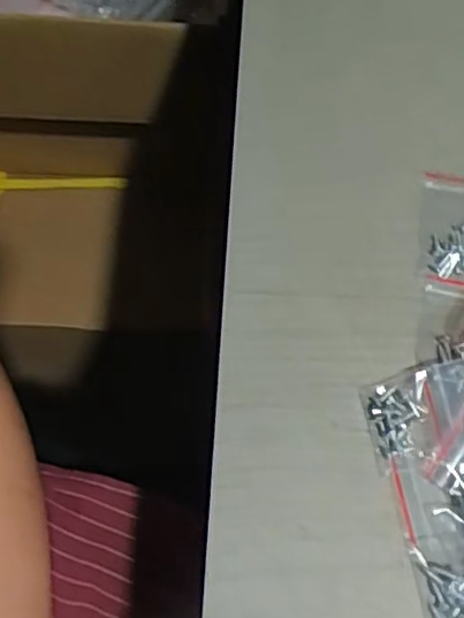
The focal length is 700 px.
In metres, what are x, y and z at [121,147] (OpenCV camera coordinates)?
(-0.128, -0.189, 0.837)

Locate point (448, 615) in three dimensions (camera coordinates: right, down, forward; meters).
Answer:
(0.082, 0.116, 0.259)

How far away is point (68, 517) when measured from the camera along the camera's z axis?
437 mm

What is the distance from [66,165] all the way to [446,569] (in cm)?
73.5

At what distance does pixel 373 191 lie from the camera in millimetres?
332

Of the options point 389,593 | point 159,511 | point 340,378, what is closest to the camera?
point 389,593

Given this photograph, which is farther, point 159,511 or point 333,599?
point 159,511

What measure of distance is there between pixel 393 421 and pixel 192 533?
16.7 cm

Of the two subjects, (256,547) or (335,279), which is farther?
(335,279)

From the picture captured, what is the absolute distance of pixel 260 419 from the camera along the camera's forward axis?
295 millimetres

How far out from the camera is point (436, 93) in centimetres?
35.1

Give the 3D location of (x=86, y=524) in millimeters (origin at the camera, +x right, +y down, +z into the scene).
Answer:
(-86, 129, 431)

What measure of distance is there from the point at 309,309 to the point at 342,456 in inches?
2.59

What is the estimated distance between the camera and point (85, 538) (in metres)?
0.43

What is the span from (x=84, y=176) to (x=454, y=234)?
25.79 inches

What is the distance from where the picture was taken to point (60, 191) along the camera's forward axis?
90.8cm

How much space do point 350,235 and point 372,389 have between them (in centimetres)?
7.4

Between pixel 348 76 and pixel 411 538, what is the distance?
9.14 inches

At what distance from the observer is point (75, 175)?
35.20 inches

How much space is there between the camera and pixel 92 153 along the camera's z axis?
857 mm

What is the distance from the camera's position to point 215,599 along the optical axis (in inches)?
10.59

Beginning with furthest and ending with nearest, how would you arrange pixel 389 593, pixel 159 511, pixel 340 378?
1. pixel 159 511
2. pixel 340 378
3. pixel 389 593

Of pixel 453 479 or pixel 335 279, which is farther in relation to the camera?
pixel 335 279
